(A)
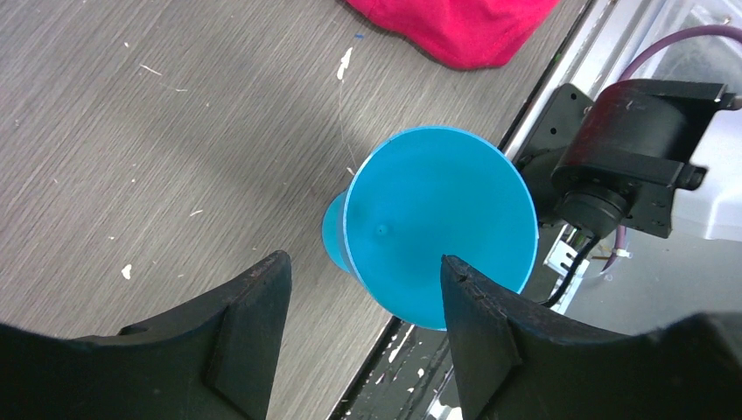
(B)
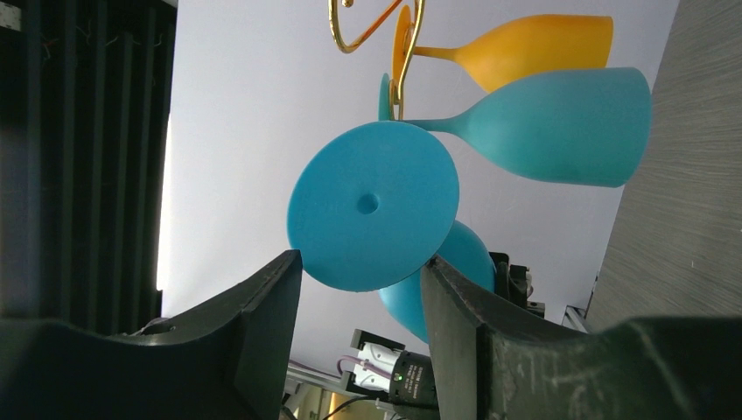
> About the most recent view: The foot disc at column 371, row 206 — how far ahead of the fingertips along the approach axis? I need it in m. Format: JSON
{"estimate_m": 0.011}
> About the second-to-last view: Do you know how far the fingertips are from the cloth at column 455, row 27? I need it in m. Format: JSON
{"estimate_m": 0.241}
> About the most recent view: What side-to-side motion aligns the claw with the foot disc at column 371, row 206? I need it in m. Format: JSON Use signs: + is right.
{"right_m": 0.005}
